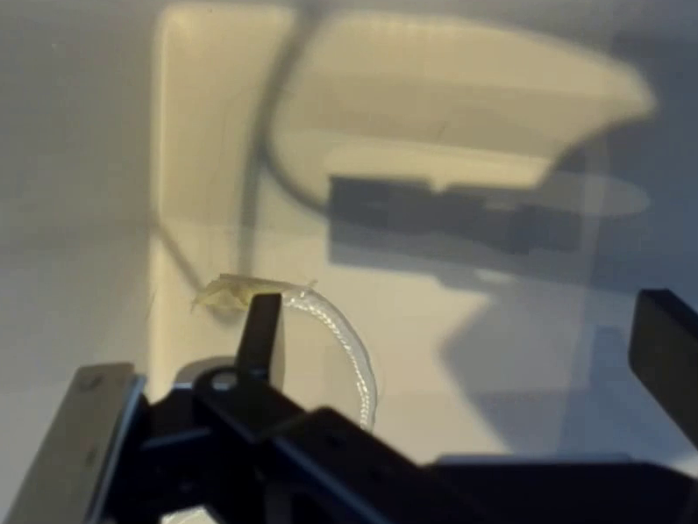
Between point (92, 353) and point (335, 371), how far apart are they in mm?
101

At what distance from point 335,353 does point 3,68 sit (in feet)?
0.501

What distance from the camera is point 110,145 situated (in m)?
0.251

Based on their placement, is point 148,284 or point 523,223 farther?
point 148,284

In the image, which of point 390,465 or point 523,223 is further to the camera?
point 523,223

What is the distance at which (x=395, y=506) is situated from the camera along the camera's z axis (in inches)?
3.08

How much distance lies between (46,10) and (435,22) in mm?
133

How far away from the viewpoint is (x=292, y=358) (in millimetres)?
256

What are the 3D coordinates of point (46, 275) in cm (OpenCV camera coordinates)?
(-11.2, 0.5, 23.8)

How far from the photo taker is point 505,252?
22.3 cm

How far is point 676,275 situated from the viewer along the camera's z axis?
8.22 inches

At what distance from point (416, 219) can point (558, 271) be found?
0.169ft

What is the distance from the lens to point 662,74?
19.7 centimetres

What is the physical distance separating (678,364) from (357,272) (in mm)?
124

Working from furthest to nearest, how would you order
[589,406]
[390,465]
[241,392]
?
[589,406]
[241,392]
[390,465]

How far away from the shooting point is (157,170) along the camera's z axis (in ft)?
0.834

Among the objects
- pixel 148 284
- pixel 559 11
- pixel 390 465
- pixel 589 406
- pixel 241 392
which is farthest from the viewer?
pixel 148 284

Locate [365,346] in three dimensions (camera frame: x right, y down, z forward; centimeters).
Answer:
(0.6, 3.2, 24.6)

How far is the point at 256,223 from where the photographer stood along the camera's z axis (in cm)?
24.7

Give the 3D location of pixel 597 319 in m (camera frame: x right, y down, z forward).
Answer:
(0.084, 0.020, 0.219)

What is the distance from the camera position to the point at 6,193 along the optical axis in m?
0.219

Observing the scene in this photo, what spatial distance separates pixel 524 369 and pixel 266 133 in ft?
0.416

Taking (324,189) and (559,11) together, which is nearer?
(559,11)
